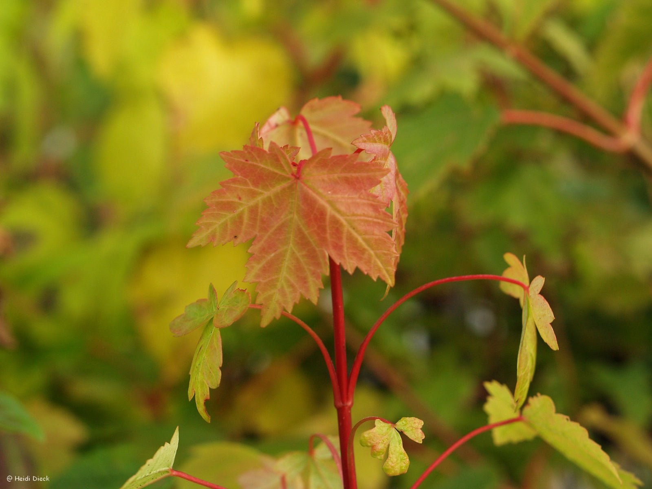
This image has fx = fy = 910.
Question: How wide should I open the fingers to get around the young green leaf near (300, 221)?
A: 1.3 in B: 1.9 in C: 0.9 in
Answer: B: 1.9 in

